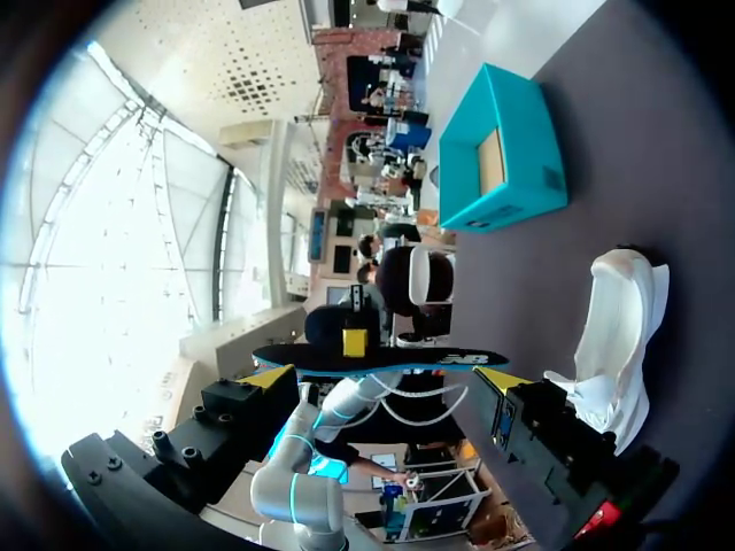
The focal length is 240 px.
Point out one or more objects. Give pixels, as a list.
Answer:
- shoe [620, 333]

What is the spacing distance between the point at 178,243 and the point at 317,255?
13.933ft

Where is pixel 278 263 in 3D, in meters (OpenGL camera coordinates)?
(-3.306, 0.582, -7.016)

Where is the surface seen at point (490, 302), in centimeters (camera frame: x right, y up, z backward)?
(29.1, -5.6, -61.9)

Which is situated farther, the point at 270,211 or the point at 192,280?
the point at 270,211

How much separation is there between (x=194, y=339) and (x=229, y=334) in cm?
103.4

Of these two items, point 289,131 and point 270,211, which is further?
point 270,211

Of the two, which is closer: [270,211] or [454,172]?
[454,172]

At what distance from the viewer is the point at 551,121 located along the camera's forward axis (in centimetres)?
31.1

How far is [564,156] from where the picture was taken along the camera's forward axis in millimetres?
308

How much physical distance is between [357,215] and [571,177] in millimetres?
6916

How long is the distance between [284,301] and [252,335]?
1.761 meters

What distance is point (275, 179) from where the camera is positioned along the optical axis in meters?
6.139

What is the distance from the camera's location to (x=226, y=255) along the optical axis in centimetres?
637.1

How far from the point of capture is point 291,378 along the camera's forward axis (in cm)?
9.6

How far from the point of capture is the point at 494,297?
60.1 centimetres

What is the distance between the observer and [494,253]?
60.6 centimetres

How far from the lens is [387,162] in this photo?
15.810 feet
